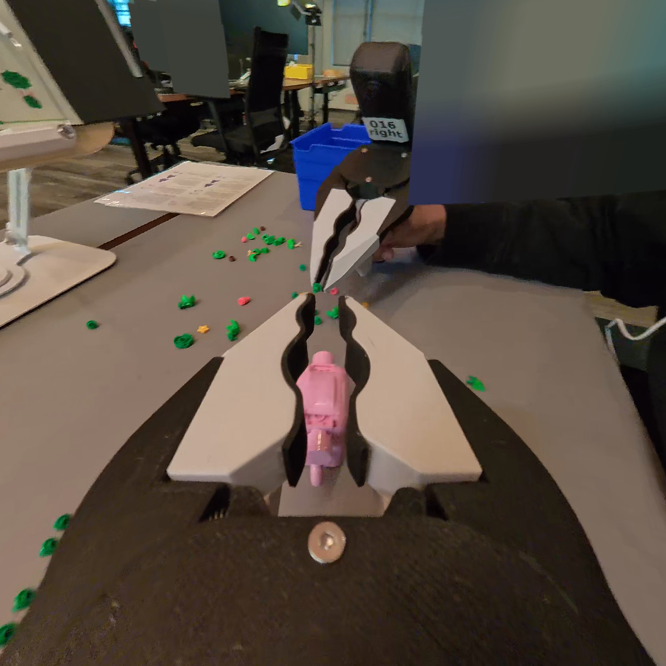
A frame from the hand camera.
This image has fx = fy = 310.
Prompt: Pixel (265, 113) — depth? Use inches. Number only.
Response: 80.6

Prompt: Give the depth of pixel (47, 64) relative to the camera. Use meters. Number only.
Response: 0.279

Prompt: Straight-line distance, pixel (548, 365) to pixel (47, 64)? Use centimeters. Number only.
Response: 52.7

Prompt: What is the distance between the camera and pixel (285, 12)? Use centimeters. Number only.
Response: 451.4

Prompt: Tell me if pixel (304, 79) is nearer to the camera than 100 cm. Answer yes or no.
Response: No.

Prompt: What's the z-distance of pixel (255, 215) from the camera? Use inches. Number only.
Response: 20.1

